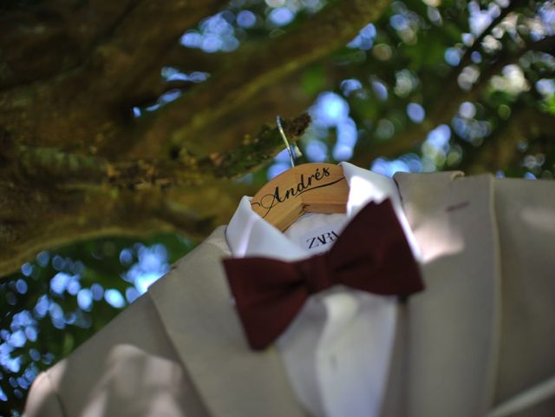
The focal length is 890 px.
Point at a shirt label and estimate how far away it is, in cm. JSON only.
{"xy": [322, 237], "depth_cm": 67.9}
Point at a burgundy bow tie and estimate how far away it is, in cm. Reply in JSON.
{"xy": [342, 264], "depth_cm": 58.4}
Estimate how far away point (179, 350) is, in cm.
58.5
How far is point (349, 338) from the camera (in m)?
0.58
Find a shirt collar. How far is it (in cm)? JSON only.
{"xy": [281, 246], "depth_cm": 61.8}
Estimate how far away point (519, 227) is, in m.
0.58
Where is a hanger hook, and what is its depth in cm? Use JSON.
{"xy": [285, 141], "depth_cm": 70.8}
